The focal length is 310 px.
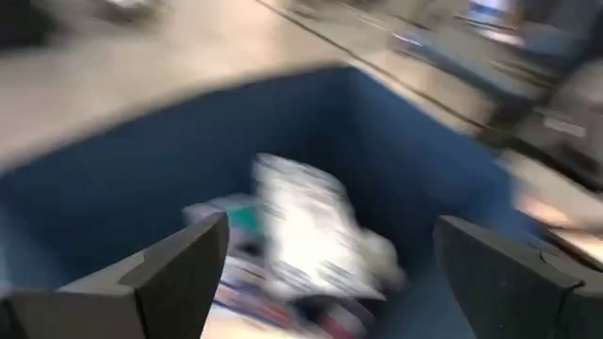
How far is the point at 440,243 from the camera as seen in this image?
10.1cm

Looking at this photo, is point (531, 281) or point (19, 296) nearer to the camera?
point (19, 296)

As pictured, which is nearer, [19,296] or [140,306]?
[19,296]

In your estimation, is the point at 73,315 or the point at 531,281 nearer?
the point at 73,315

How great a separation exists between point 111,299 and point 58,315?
0.010 metres

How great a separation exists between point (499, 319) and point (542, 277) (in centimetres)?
1.9

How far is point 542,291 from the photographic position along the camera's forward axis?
6.3cm

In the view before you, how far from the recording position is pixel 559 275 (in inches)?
2.48

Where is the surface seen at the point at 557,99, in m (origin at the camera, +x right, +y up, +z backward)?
(0.387, 0.113, -0.461)

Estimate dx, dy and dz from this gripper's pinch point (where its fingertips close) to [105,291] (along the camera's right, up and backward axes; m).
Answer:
(-0.046, -0.003, 0.054)

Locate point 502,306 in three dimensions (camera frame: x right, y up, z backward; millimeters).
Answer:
(49, -33, -74)

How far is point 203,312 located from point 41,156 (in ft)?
0.719

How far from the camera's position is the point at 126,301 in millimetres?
54

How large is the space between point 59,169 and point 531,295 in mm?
293

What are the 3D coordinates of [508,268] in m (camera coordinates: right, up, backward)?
(0.049, -0.023, -0.072)

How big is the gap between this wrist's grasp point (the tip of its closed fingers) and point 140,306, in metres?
0.066

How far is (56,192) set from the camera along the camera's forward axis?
0.238 meters

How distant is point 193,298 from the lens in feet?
0.262

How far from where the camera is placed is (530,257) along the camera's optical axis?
72mm

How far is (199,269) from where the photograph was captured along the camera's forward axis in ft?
0.270

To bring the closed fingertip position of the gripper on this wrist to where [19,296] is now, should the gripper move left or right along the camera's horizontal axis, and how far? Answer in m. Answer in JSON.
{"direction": "left", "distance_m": 0.044}

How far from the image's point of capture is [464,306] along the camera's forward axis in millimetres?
89

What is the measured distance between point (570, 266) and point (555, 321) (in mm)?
14

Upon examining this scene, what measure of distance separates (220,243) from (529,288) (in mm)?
83
